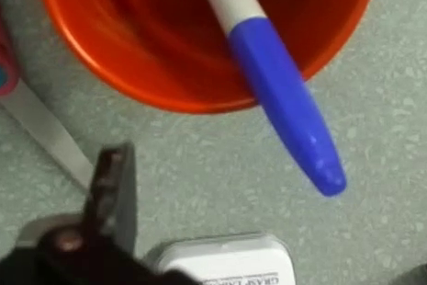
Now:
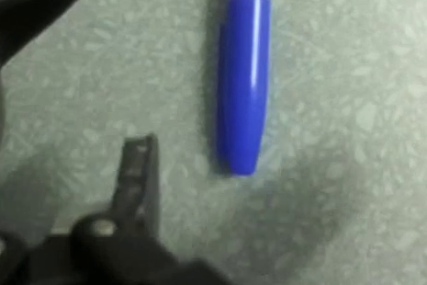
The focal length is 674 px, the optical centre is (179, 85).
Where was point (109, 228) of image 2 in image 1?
on the gripper
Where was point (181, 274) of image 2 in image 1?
on the gripper
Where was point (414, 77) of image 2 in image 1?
out of view
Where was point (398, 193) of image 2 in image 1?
out of view
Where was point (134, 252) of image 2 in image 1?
on the gripper
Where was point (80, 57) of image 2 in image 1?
out of view
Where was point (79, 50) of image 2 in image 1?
out of view
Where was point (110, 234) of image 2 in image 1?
on the gripper
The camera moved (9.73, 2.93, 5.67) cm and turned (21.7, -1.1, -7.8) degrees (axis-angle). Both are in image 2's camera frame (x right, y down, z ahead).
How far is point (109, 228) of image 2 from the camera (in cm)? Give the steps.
Same point in image 1: it moves with the camera, so can't triangulate
Depth ≈ 11.8 cm
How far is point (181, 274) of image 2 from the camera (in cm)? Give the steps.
Same point in image 1: it moves with the camera, so can't triangulate
Depth ≈ 9.8 cm
